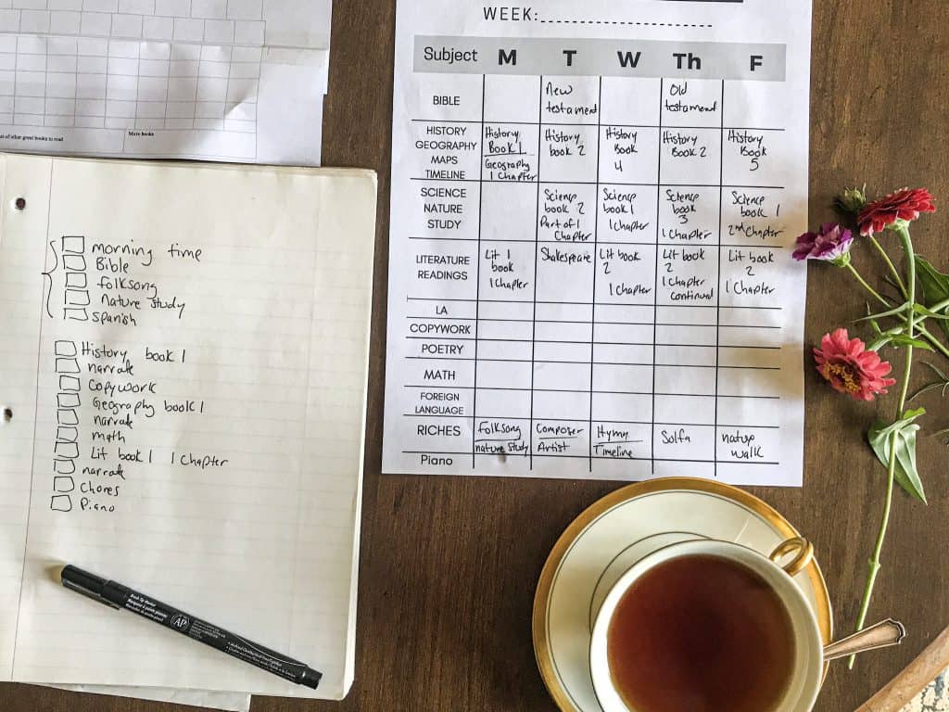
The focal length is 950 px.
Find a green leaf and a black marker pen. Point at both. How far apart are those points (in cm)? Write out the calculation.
Green leaf: pixel (903, 450), depth ≈ 49.2 cm
Black marker pen: pixel (187, 625), depth ≈ 48.0 cm
Offset across the image ≈ 37.7 cm
Depth offset = 49.2 − 48.0 = 1.2 cm
Straight-line distance = √(offset across the image² + depth offset²) = √(37.7² + 1.2²) = 37.7 cm
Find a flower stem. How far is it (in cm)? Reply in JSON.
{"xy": [893, 443], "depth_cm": 48.6}
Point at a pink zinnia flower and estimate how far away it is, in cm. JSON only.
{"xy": [853, 366], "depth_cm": 47.9}
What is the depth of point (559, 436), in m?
0.496
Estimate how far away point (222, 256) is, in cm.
49.3
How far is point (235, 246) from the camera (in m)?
0.493
